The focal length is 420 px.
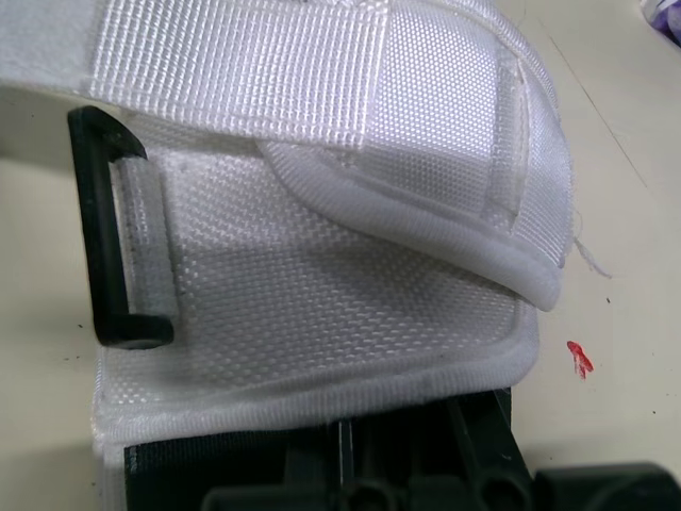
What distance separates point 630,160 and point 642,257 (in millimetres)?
93

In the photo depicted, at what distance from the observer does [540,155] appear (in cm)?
8.6

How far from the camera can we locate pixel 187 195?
0.245ft

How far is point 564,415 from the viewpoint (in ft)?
0.50

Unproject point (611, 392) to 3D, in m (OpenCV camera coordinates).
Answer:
(0.112, 0.054, 0.169)

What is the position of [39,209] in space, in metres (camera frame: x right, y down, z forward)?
(-0.078, -0.013, 0.107)

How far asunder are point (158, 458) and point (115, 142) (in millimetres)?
54

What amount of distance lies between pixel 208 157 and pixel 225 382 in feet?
0.13

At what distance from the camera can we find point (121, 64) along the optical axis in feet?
0.21

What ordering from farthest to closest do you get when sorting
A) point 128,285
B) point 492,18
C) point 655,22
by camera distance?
point 655,22, point 492,18, point 128,285

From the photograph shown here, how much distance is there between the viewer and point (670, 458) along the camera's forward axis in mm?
167

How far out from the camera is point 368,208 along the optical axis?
0.07m

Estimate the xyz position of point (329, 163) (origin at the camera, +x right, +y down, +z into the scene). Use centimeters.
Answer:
(-0.2, -1.6, 6.9)

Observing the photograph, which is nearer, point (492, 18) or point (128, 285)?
point (128, 285)

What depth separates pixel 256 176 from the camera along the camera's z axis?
0.07m

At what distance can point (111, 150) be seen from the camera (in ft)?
0.21

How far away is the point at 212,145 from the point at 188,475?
5.8cm

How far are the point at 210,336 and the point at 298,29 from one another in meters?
0.06

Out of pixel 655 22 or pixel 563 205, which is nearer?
pixel 563 205

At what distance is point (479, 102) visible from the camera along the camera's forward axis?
3.07 inches

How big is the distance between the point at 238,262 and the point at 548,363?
136 mm

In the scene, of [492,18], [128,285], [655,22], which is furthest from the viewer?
[655,22]
